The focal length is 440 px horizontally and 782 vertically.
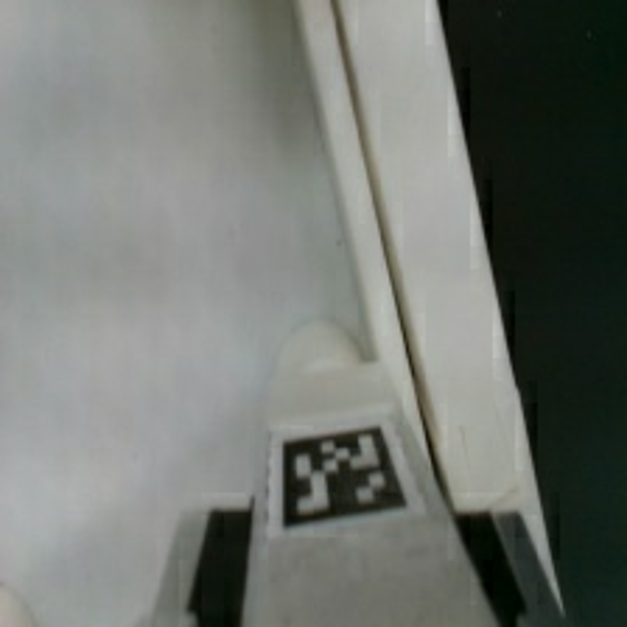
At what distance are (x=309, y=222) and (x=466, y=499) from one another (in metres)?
0.06

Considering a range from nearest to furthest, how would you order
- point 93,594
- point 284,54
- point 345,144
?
point 345,144
point 284,54
point 93,594

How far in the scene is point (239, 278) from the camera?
0.440 feet

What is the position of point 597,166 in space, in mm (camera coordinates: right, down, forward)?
(85, -24, 135)

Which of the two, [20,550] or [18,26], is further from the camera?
[20,550]

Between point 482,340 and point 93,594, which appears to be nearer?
point 482,340

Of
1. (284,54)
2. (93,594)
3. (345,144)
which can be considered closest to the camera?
(345,144)

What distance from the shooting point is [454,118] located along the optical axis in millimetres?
103

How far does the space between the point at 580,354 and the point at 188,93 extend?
0.424 feet

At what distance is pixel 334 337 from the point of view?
132 millimetres

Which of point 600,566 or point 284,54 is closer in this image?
point 284,54

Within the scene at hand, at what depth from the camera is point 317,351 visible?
0.13 m

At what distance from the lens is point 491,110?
131 millimetres

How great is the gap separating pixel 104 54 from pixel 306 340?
0.240 feet

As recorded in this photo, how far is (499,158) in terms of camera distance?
133 mm

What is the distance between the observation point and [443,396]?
0.11 m

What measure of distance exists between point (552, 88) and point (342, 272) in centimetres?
6.9

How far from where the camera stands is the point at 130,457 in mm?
141

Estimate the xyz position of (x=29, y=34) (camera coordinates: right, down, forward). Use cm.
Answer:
(-8.1, -4.3, 12.3)

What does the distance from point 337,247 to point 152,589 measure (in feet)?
0.29

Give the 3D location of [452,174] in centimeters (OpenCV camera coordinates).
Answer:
(3.2, -1.8, 10.5)

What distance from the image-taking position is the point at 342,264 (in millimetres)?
134

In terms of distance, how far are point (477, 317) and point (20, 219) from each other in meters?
0.13
